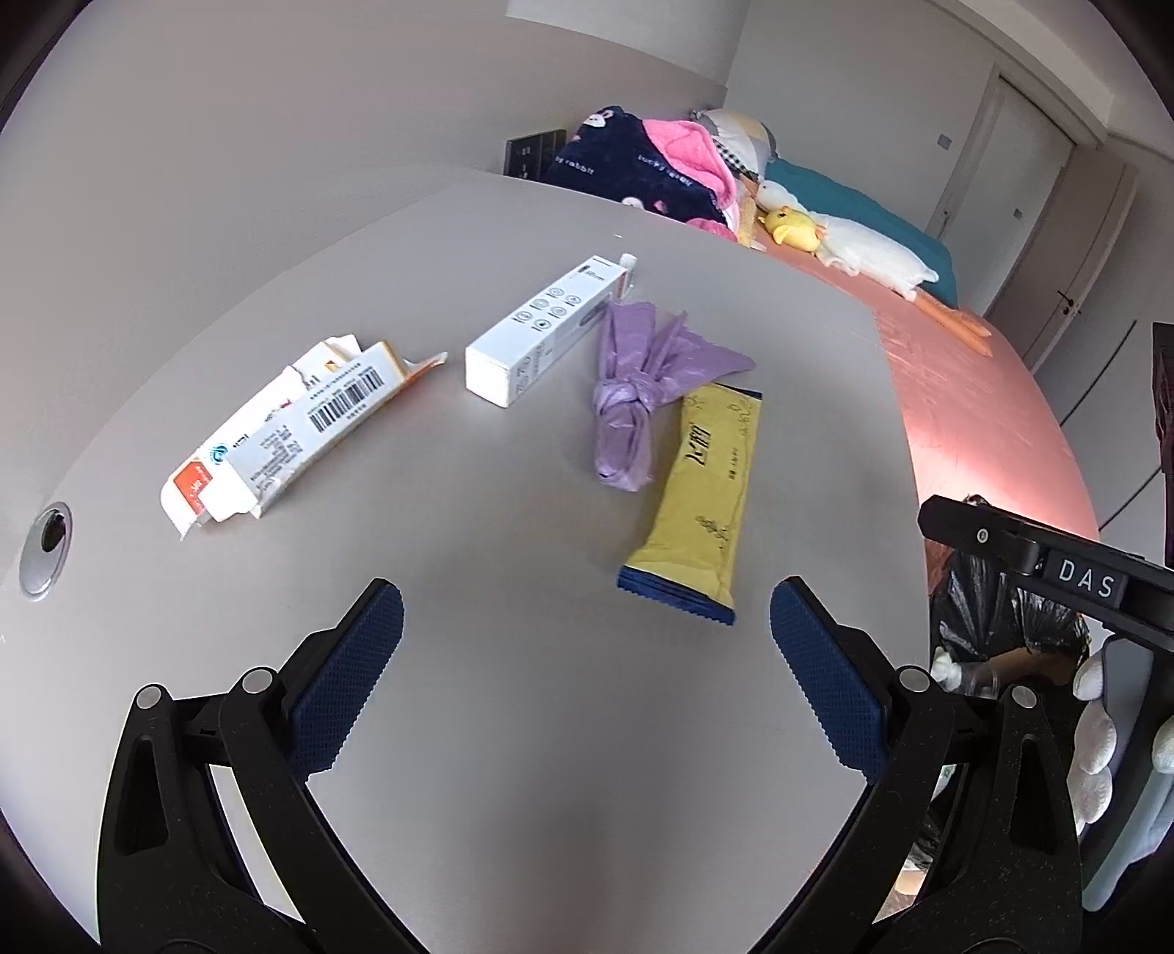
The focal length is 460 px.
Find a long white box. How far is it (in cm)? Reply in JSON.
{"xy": [544, 331], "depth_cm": 22.8}
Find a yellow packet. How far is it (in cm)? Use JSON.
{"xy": [698, 500], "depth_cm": 18.1}
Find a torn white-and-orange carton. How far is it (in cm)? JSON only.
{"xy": [294, 434], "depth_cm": 14.9}
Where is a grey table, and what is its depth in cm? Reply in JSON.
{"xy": [514, 698], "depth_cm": 14.2}
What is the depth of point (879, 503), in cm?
23.5
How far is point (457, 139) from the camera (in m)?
0.392
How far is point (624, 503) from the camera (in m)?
0.202
